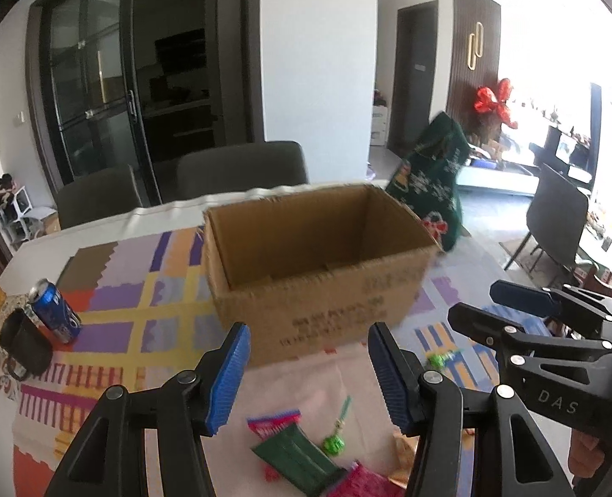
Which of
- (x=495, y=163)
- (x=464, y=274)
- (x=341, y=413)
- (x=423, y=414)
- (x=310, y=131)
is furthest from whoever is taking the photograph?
(x=495, y=163)

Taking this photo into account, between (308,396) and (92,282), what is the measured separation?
47.8 cm

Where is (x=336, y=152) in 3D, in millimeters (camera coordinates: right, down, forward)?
(172, -550, 1413)

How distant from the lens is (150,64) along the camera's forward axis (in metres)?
2.310

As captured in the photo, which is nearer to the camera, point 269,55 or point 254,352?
point 254,352

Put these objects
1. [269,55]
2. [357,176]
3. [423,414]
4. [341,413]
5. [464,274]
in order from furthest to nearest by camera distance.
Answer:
[357,176] → [269,55] → [464,274] → [341,413] → [423,414]

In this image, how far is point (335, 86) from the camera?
1.164 m

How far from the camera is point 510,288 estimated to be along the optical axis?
0.471ft

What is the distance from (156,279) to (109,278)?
0.126 meters

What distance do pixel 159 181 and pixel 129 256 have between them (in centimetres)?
255.7

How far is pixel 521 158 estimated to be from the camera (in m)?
2.298

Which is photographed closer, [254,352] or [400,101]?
[254,352]

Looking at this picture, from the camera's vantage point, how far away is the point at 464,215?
6.508 feet

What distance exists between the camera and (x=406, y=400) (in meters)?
0.066

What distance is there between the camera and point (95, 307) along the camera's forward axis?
1.160ft

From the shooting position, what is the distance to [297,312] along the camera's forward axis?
0.775 ft

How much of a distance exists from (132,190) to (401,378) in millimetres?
884

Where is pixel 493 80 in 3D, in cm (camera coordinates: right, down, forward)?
(188.6, -175.1, 169.5)

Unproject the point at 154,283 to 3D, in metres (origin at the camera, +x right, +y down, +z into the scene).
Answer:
(-0.271, 0.060, 0.405)

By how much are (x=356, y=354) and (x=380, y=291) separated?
105 millimetres

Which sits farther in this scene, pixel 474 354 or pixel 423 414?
pixel 474 354

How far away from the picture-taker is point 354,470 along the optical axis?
0.186 metres

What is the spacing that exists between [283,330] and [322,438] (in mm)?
131
